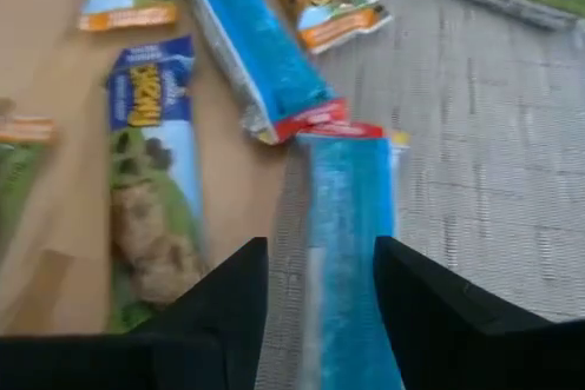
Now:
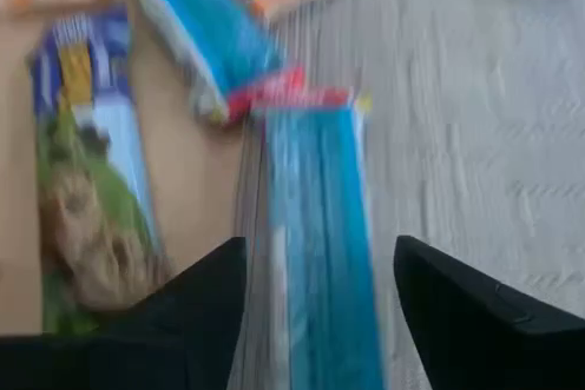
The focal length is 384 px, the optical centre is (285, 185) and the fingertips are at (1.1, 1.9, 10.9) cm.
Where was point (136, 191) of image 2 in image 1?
[191, 204]
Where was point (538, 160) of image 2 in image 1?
[562, 205]
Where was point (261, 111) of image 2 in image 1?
[306, 140]
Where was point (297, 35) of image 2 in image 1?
[342, 69]
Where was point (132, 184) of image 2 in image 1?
[189, 197]
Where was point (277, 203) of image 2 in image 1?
[316, 222]
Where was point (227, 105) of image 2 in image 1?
[275, 131]
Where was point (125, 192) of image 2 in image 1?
[183, 204]
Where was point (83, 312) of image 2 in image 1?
[141, 305]
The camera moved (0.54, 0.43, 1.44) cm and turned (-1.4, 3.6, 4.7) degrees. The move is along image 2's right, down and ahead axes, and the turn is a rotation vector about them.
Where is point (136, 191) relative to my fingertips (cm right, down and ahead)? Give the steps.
Match in image 1: (191, 204)
Lens distortion: small
Without the rotation = (191, 204) rotated by (1.4, -3.6, -4.7) degrees = (167, 204)
Parallax in x = 167 − 136 = 31 px
Pixels from centre = 167 − 285 = -118 px
Depth = (focal length × move right − pixels from centre × move ahead) / parallax = (384 × 0.54 − (-118) × 1.44) / 31 = (207.36 − (-169.92)) / 31 = 377.28 / 31 = 12.2 cm
Right of the camera = (x − centre x) × depth / focal length = (136 − 285) × 12.2 / 384 = -4.7 cm
Down from the camera = (y − centre y) × depth / focal length = (191 − 185) × 12.2 / 384 = 0.2 cm
Offset = (right, down, depth) − fingertips = (-4.7, 0.2, 12.2) − (1.1, 1.9, 10.9) = (-5.8, -1.7, 1.3) cm
Would closing now pinch that exact spot? no
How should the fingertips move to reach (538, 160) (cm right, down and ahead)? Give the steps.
Match in image 1: (562, 205)
Lens distortion: small
Without the rotation = (562, 205) rotated by (1.4, -3.6, -4.7) degrees = (527, 174)
Parallax in y = 174 − 160 = 14 px
Pixels from centre = 174 − 185 = -11 px
Depth = (focal length × move down − pixels from centre × move ahead) / parallax = (384 × 0.43 − (-11) × 1.44) / 14 = (165.12 − (-15.84)) / 14 = 180.96 / 14 = 12.9 cm
Right of the camera = (x − centre x) × depth / focal length = (538 − 285) × 12.9 / 384 = 8.5 cm
Down from the camera = (y − centre y) × depth / focal length = (160 − 185) × 12.9 / 384 = -0.8 cm
Offset = (right, down, depth) − fingertips = (8.5, -0.8, 12.9) − (1.1, 1.9, 10.9) = (7.4, -2.7, 2.0) cm
Would closing now pinch that exact spot? no
